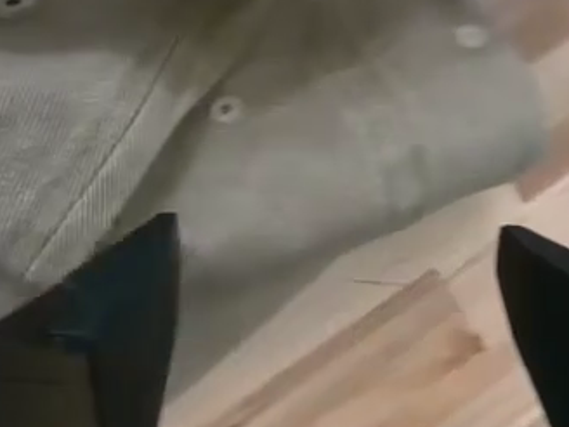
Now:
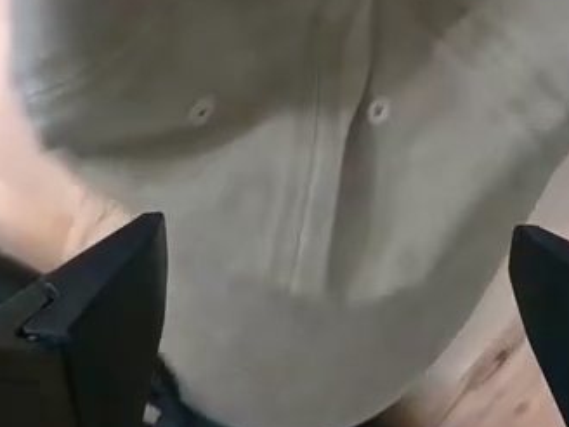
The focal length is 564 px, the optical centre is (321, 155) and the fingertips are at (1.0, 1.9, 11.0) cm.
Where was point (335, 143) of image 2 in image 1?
[166, 118]
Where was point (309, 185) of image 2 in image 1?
[113, 150]
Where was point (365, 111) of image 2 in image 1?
[209, 104]
